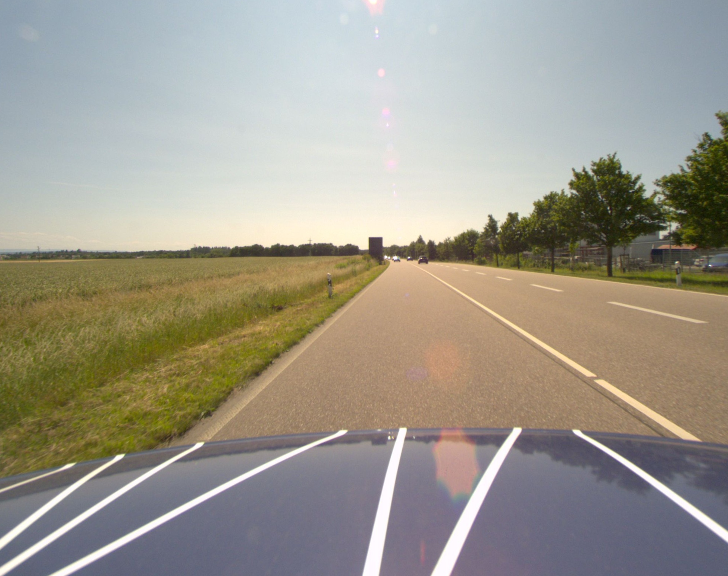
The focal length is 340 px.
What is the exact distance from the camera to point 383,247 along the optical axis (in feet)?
219

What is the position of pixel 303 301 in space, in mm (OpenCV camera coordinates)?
(-2370, 496, 14406)

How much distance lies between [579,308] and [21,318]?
1597 centimetres

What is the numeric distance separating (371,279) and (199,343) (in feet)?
51.3

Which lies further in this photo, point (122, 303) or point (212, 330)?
point (122, 303)

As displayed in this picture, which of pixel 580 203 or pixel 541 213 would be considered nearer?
pixel 580 203

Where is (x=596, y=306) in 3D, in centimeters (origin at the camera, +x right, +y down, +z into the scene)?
(674, 56, 914)

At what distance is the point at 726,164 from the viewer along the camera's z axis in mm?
12360

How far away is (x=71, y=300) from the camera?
501 inches

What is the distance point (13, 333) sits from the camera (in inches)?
355

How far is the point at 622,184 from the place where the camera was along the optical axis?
21.8 metres

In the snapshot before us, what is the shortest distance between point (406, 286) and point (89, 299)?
13005 mm

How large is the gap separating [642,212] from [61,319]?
2938 cm

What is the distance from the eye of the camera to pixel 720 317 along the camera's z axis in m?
7.07

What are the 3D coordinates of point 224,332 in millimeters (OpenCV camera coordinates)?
(-3146, 998, 8383)

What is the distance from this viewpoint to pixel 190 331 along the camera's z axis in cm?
815

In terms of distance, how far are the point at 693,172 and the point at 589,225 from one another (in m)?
9.48

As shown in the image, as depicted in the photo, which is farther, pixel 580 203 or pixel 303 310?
pixel 580 203

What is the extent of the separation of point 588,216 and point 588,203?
1253mm

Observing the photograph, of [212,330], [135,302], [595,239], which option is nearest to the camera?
[212,330]

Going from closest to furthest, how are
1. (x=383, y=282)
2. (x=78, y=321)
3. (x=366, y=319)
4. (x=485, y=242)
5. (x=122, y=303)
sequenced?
1. (x=366, y=319)
2. (x=78, y=321)
3. (x=122, y=303)
4. (x=383, y=282)
5. (x=485, y=242)

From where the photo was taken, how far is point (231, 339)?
8520 mm

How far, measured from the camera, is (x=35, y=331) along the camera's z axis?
32.8 ft
